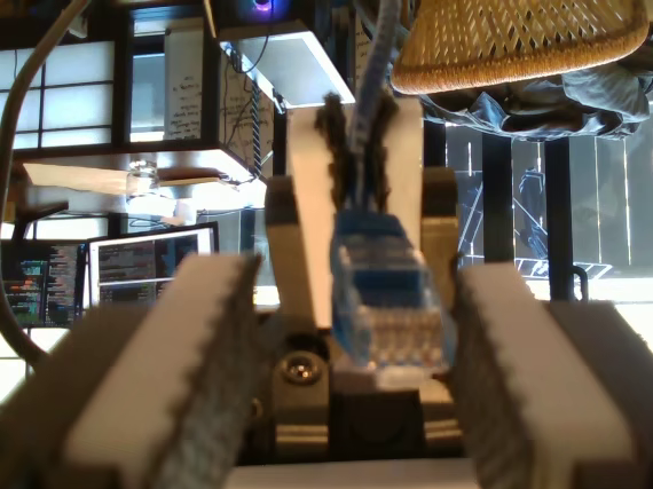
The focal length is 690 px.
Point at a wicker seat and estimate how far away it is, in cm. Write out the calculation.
Pixel: (464, 42)
Edge pixels: (404, 46), (638, 46)
Size in the image = 638 − 404 = 234 px
Actual size ≈ 37.6 cm
Distance from the camera = focal length × actual size ÷ size in the image = 690 × 37.6 ÷ 234 = 110.9 cm
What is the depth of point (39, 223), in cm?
220.8
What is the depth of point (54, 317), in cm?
210.2
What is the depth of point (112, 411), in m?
0.068
